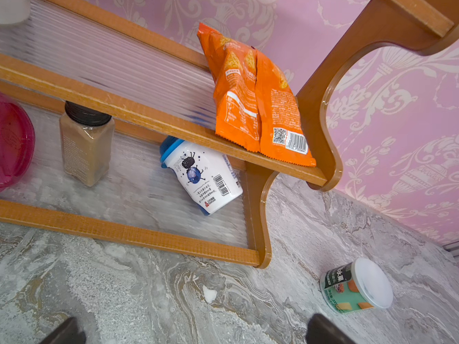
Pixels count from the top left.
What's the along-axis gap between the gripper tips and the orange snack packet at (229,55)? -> ~19.2 cm
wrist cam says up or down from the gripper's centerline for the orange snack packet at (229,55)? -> up
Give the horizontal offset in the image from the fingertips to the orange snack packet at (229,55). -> 3.2 cm to the right
